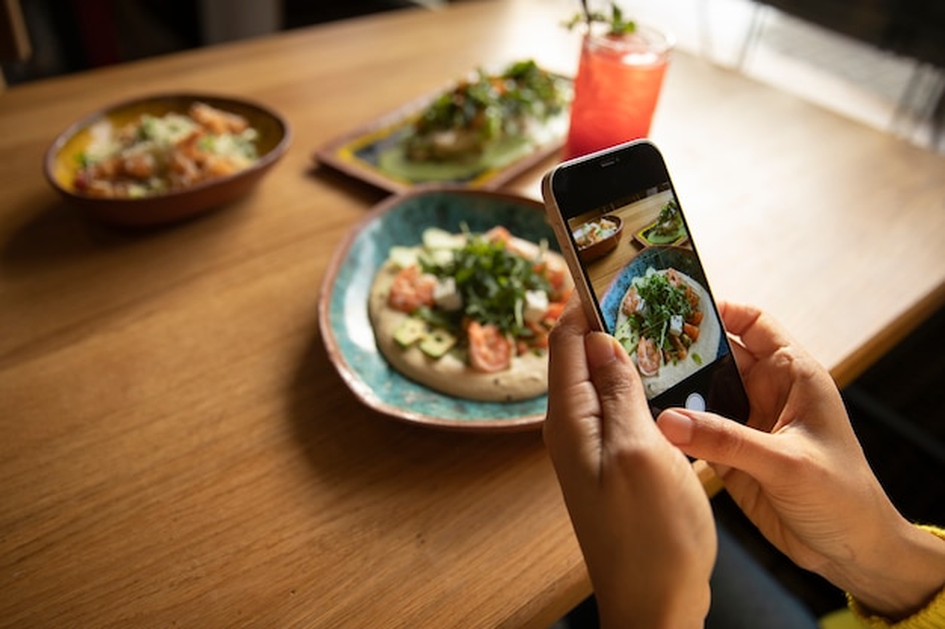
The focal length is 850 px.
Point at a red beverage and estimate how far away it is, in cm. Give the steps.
Pixel: (616, 89)
Opposite edges: (577, 156), (648, 29)
Size in the image = √((648 - 577)² + (156 - 29)²) = 145 px
True size ≈ 11.1 cm
Distance from the camera = focal length · true size / size in the image = 850 · 11.1 / 145 = 65.1 cm
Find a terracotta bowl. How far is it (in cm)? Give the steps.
Pixel: (171, 199)
Opposite edges: (47, 178), (289, 142)
Size in the image = √((289 - 47)² + (178 - 142)²) = 245 px
True size ≈ 19.1 cm
Distance from the camera = focal length · true size / size in the image = 850 · 19.1 / 245 = 66.3 cm
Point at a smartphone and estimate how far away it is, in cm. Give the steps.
Pixel: (645, 276)
Opposite edges: (584, 159), (714, 412)
Size in the image = √((714 - 584)² + (412 - 159)²) = 284 px
True size ≈ 14.8 cm
Distance from the camera = focal length · true size / size in the image = 850 · 14.8 / 284 = 44.3 cm
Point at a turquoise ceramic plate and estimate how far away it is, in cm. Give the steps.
Pixel: (358, 285)
Opposite edges: (406, 418), (427, 192)
Size in the image = √((427 - 406)² + (418 - 192)²) = 227 px
True size ≈ 15.9 cm
Distance from the camera = focal length · true size / size in the image = 850 · 15.9 / 227 = 59.5 cm
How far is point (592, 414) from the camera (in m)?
0.397
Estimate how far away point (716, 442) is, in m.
0.403
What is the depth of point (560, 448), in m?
0.399
